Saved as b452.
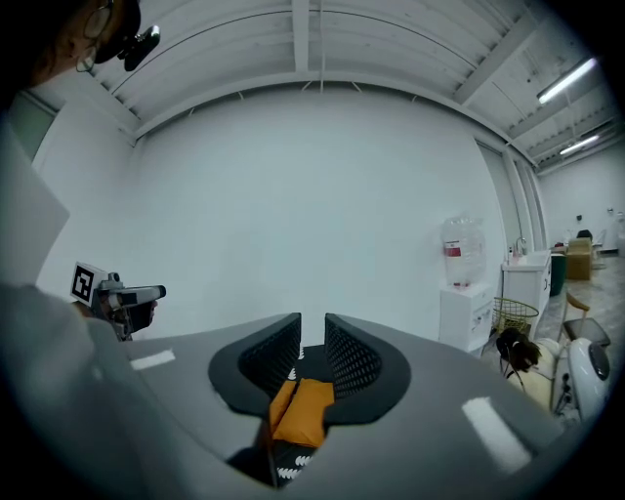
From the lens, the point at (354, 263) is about 35.3 inches away.
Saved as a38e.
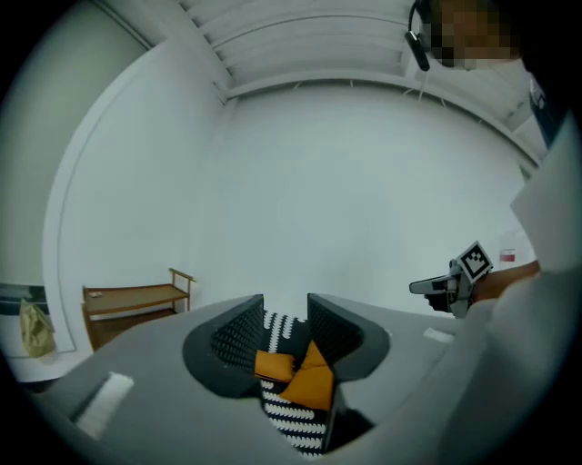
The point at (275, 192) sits 36.9 inches from the camera.
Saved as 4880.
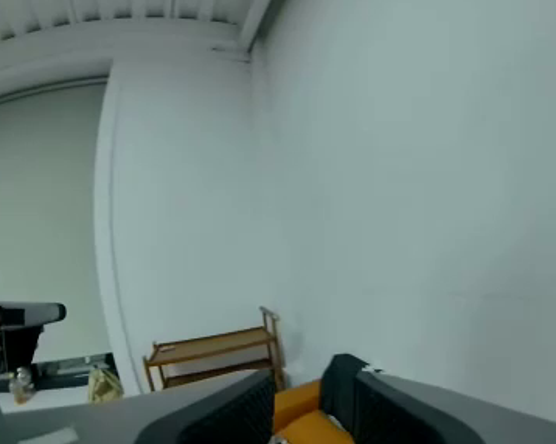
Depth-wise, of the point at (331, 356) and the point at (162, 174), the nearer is the point at (331, 356).
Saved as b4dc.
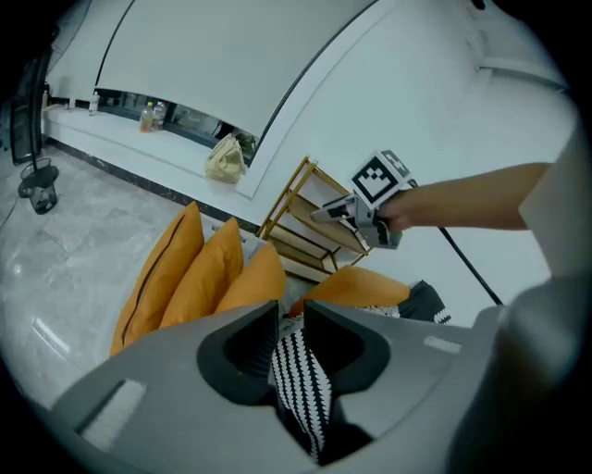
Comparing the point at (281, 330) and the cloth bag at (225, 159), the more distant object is the cloth bag at (225, 159).
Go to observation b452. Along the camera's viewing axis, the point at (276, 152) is 37.5 inches out.
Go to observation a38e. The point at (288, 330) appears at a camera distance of 27.7 inches.
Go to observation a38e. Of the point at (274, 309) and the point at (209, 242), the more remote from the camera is the point at (209, 242).
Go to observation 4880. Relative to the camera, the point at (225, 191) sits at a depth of 58.6 inches.
